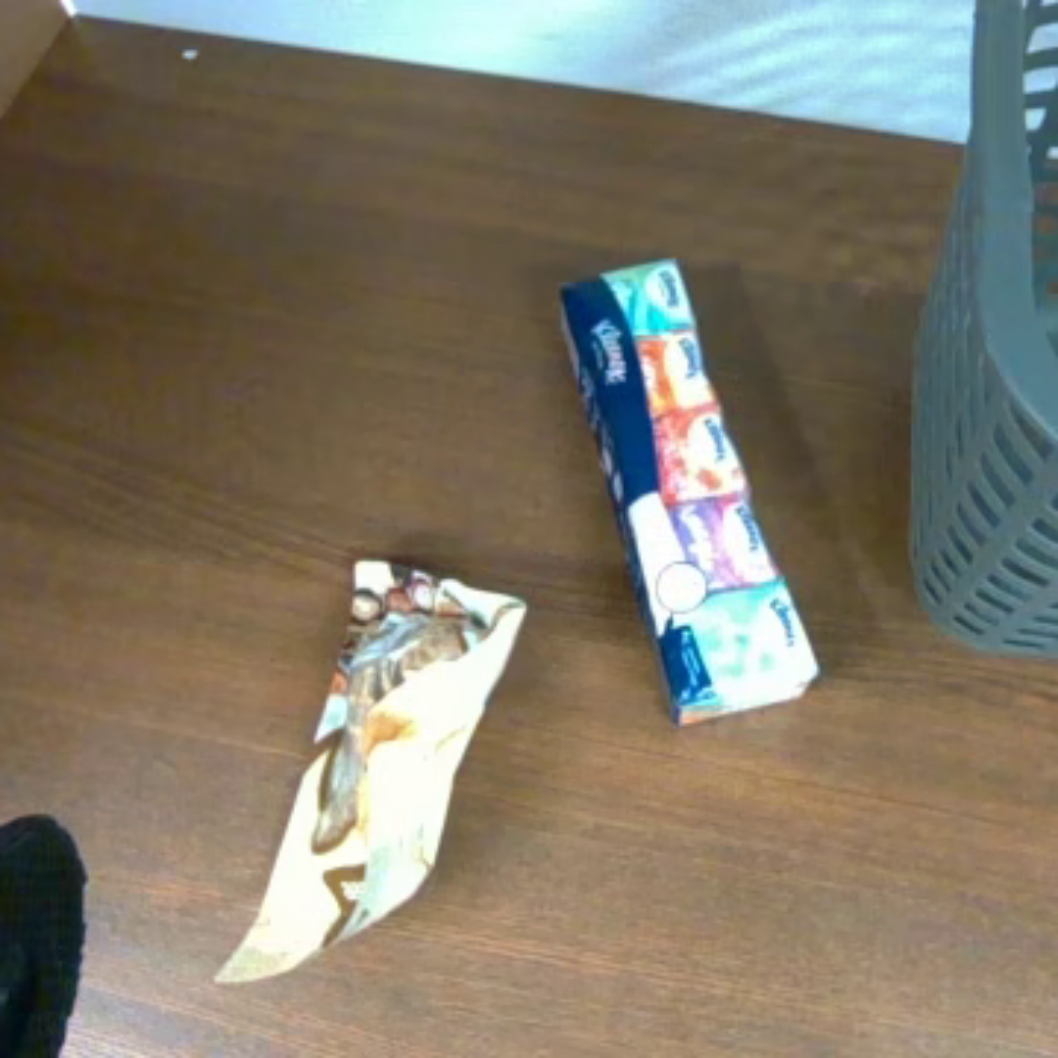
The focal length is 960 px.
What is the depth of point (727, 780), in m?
0.505
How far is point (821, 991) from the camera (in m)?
0.463
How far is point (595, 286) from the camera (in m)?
0.565
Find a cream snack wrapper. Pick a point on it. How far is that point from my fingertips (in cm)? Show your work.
Where the fingertips would meet: at (641, 869), depth ~ 9.5 cm
Cream snack wrapper: at (433, 630), depth ~ 47.9 cm
Ahead = object depth - fingertip depth = 47.9 - 9.5 = 38.4 cm
Right of the fingertips ~ -10.8 cm
Down from the fingertips ~ 1.6 cm
Distance = sqrt(ahead**2 + right**2 + down**2) = sqrt(38.4**2 + (-10.8)**2 + 1.6**2) = 39.9 cm
